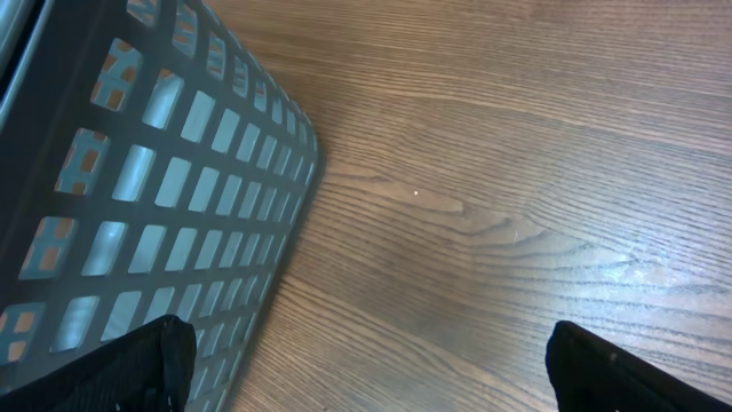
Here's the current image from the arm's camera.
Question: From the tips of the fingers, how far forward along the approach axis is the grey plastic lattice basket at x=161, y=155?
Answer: 9.8 cm

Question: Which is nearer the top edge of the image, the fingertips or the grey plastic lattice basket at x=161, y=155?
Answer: the grey plastic lattice basket at x=161, y=155

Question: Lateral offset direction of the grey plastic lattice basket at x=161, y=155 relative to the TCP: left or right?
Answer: left

